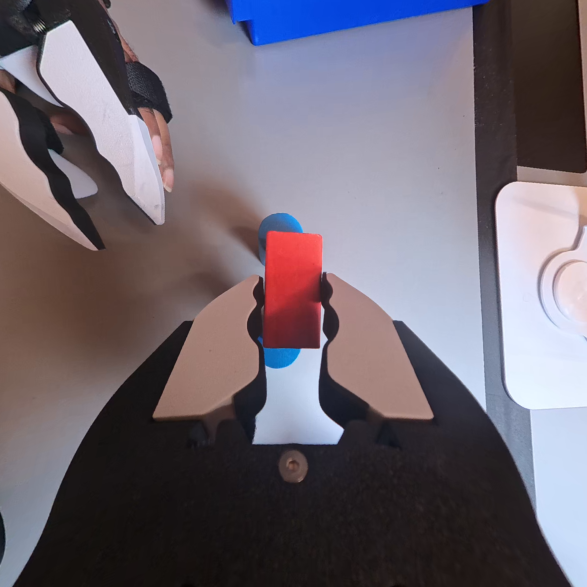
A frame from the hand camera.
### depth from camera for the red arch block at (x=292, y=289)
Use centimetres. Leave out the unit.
12.7

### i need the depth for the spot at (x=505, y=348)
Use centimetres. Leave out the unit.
23.8

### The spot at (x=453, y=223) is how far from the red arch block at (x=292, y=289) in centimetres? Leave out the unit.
21.0

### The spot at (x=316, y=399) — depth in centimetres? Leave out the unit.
21.6

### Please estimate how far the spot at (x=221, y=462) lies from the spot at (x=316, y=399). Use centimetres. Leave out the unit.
17.9

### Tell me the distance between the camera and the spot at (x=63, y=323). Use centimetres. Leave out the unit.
19.4

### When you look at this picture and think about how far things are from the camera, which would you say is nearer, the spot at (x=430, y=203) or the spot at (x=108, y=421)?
spot at (x=108, y=421)

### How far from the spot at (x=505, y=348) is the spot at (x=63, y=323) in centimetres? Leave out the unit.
39.0

